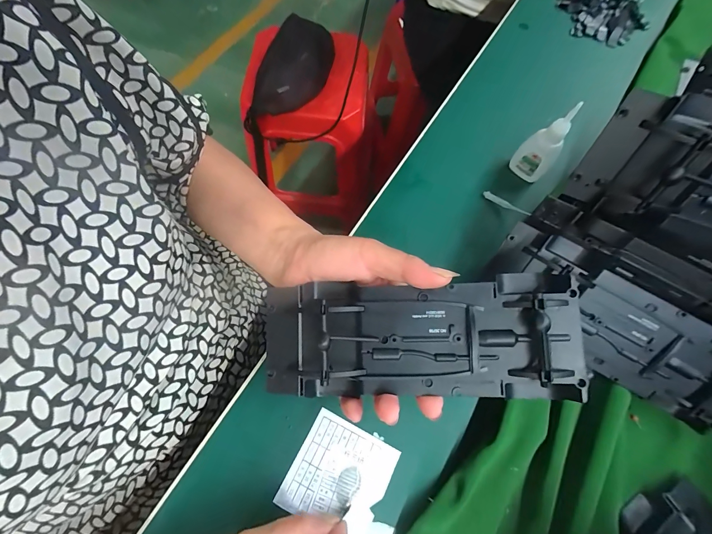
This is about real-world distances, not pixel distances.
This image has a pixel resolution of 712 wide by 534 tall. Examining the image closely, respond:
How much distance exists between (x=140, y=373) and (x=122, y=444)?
0.158 feet

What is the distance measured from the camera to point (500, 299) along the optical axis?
200 millimetres

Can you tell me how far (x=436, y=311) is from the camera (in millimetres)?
205

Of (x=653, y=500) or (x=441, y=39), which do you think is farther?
(x=441, y=39)

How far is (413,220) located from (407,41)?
2.336 feet

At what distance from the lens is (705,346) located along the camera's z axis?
0.743 feet

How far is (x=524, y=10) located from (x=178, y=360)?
1.831 ft

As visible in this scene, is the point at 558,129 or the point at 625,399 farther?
the point at 558,129

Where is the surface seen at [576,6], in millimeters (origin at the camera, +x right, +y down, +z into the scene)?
(287, -338, 426)

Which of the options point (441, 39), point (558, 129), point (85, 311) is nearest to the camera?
point (85, 311)

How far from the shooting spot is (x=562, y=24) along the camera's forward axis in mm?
433

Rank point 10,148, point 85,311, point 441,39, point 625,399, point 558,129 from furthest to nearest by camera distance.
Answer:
point 441,39 → point 558,129 → point 625,399 → point 85,311 → point 10,148

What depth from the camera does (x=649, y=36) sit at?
408 millimetres

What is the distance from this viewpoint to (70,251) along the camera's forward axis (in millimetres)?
187

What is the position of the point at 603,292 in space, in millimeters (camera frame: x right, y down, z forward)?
(181, 19, 238)

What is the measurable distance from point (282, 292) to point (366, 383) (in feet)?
0.276

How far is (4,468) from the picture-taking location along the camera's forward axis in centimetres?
16.2

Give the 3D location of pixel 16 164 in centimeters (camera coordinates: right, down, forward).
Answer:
(-17.3, -5.2, 16.7)

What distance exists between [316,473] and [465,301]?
0.165 meters

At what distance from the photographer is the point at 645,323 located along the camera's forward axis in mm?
235

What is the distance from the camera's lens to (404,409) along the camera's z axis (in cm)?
25.1

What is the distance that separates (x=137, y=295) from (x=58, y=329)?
4.4 cm

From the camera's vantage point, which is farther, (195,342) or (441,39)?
(441,39)
